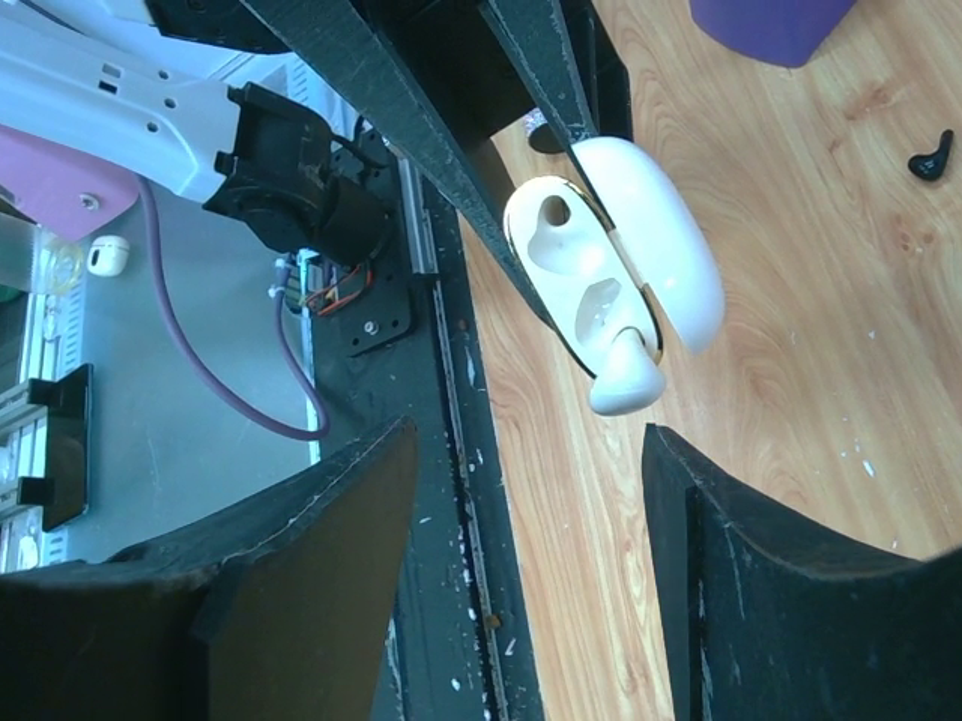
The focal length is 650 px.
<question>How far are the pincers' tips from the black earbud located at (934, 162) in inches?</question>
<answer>12.0 inches.</answer>
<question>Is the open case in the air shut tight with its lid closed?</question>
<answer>No, its lid is open.</answer>
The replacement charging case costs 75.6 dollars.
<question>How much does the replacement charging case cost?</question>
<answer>The replacement charging case costs 75.6 dollars.</answer>
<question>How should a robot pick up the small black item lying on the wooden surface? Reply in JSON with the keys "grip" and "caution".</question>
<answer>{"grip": "pinch it gently between the fingertips", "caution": "use light force so it is not crushed or flicked away"}</answer>
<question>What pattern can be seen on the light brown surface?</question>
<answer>It has a wood grain pattern with wavy lines and a few darker knot-like marks.</answer>
